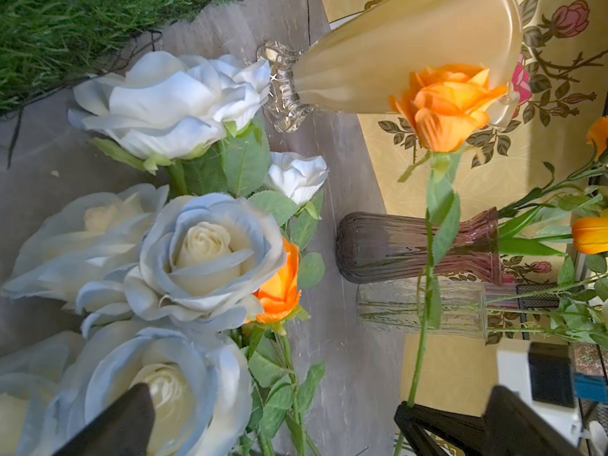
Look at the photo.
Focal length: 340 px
Prompt: Guess how far the spot at pixel (x=64, y=144) is from the lens. Measure in centimeters.
Response: About 18.5 centimeters

Prompt: Is the spot at pixel (x=343, y=84) farther from the camera than the spot at pixel (x=404, y=341), or is it the other way around?
Response: The spot at pixel (x=404, y=341)

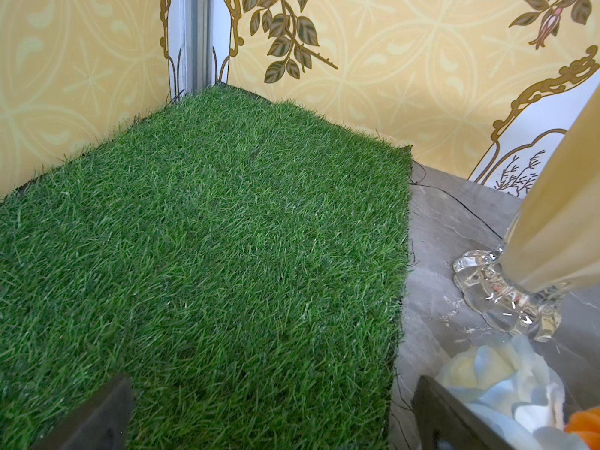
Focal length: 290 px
Prompt: Guess how far the spot at pixel (x=599, y=361) is from the lens. Measure in centimeters.
Response: About 28.1 centimeters

Prompt: Is the spot at pixel (x=183, y=267) farther from the camera than the spot at pixel (x=91, y=425), or is it the other way around?
Response: The spot at pixel (x=183, y=267)

